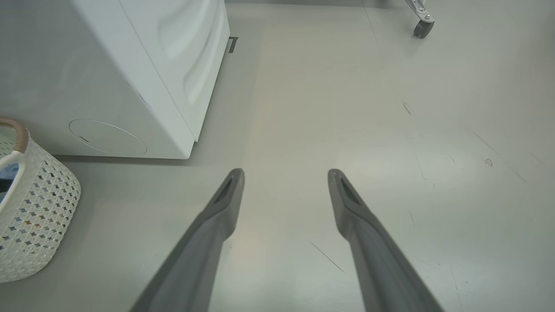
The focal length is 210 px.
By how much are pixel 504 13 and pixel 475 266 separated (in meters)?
1.055

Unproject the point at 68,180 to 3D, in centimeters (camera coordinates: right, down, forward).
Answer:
(-34.4, 4.6, 34.0)

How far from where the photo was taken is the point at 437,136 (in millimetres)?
457

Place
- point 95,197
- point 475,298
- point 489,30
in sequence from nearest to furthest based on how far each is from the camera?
point 475,298, point 95,197, point 489,30

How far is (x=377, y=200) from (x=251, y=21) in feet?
2.139

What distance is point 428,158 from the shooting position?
16.79 inches

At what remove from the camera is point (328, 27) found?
0.672 metres

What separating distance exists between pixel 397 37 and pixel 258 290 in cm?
77.6

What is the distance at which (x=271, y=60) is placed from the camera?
1.902 feet

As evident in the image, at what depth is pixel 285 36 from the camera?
643 mm

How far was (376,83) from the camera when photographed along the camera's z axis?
542 mm

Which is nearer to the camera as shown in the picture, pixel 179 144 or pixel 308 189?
pixel 179 144

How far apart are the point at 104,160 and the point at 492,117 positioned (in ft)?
2.865

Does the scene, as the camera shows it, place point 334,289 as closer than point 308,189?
Yes

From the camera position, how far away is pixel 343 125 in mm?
468

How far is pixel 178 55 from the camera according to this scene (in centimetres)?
33.0

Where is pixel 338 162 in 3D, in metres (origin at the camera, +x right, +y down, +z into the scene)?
(0.123, 0.019, 0.418)

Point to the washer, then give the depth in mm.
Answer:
[173,65], 316 mm
